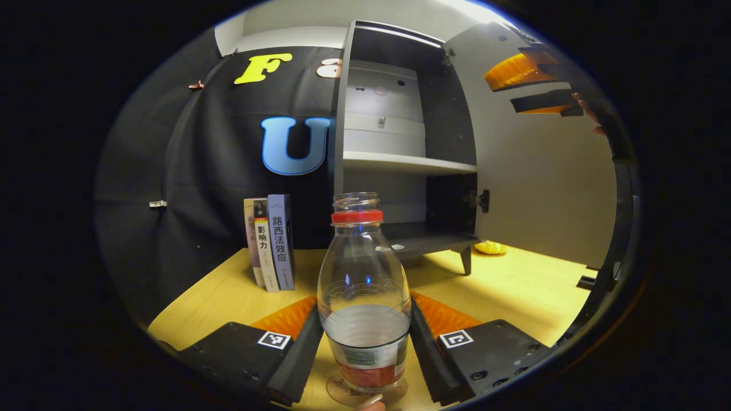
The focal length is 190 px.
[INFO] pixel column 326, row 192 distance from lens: 0.735 m
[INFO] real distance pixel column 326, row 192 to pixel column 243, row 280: 0.493 m
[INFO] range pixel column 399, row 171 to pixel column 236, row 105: 0.831 m
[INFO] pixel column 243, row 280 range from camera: 0.388 m
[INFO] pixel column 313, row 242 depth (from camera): 0.741 m
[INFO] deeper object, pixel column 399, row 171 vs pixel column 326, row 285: pixel column 399, row 171
